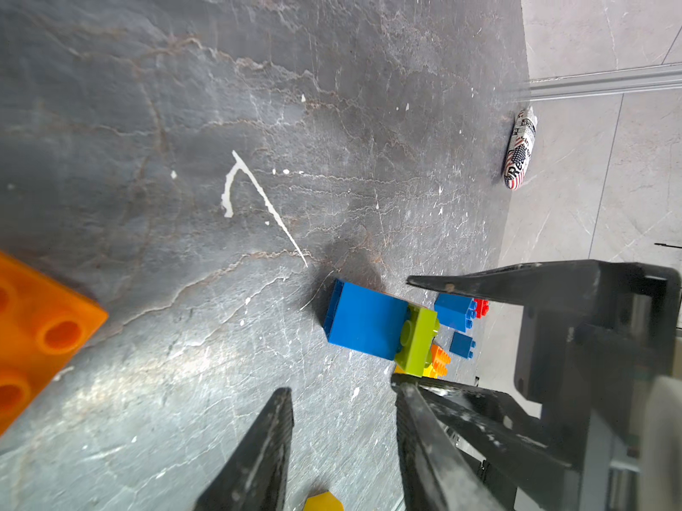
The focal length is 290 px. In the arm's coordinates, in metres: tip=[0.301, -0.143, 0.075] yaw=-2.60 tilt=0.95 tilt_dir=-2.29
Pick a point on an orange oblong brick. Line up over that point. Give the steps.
Orange oblong brick: at (14, 323)
Going straight down, the gripper lands at: (237, 343)
Offset right in the picture: about -0.063 m
Offset up in the picture: about 0.039 m
Picture right, in the arm's axes = (cos(yaw), sin(yaw)) = (cos(-2.60), sin(-2.60)) = (-0.857, -0.516)
Picture up, in the arm's axes = (-sin(yaw), cos(yaw)) = (0.516, -0.857)
Move = offset right * picture right + offset up * picture up = -0.063 * (-0.857, -0.516) + 0.039 * (0.516, -0.857) = (0.074, -0.001) m
New position = tip + move = (0.301, -0.143) + (0.074, -0.001) = (0.375, -0.144) m
Distance to move = sqrt(0.074^2 + (-0.001)^2) = 0.074 m
Lined up before the move (within 0.02 m)? 0.074 >= 0.02, so no
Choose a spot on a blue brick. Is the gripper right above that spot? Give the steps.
Blue brick: at (366, 316)
Going straight down, the gripper lands at: (237, 343)
Offset right in the picture: about 0.064 m
Offset up in the picture: about -0.004 m
Picture right, in the arm's axes = (cos(yaw), sin(yaw)) = (cos(-2.60), sin(-2.60)) = (-0.857, -0.516)
Picture up, in the arm's axes = (-sin(yaw), cos(yaw)) = (0.516, -0.857)
Move = offset right * picture right + offset up * picture up = 0.064 * (-0.857, -0.516) + (-0.004) * (0.516, -0.857) = (-0.057, -0.030) m
New position = tip + move = (0.301, -0.143) + (-0.057, -0.030) = (0.244, -0.173) m
Distance to move = sqrt((-0.057)^2 + (-0.030)^2) = 0.064 m
Lined up (within 0.02 m)? 0.064 >= 0.02, so no
